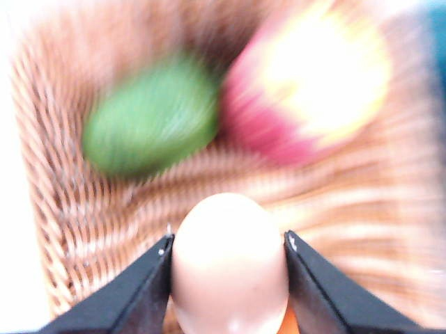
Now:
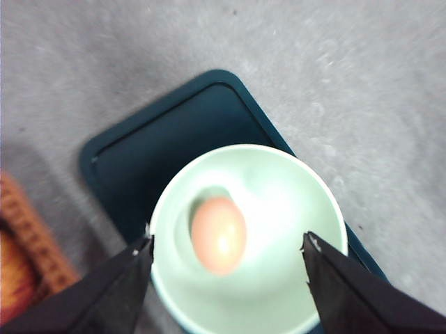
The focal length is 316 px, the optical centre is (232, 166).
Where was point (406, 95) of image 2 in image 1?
out of view
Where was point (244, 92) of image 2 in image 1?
out of view
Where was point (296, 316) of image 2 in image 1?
out of view
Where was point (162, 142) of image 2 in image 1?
out of view
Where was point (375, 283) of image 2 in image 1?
on the gripper
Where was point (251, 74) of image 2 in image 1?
out of view
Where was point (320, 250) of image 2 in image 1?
on the gripper
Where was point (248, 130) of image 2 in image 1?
out of view
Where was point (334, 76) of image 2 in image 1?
out of view
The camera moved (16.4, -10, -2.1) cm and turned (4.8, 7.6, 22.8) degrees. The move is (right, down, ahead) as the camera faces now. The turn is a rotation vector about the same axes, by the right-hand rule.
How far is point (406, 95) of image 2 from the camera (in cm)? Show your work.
In image 1: out of view, so can't triangulate
Depth: about 32.5 cm
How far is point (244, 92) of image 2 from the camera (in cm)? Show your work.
In image 1: out of view, so can't triangulate
Depth: about 30.0 cm
